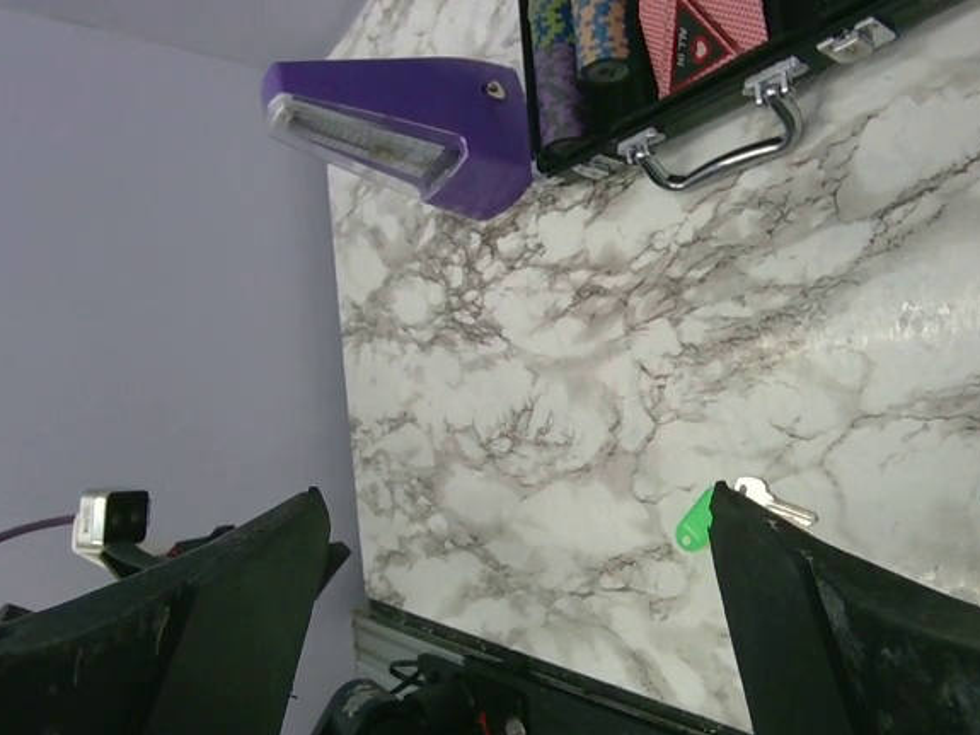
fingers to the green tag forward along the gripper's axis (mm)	142
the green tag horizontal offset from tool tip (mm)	right by 105
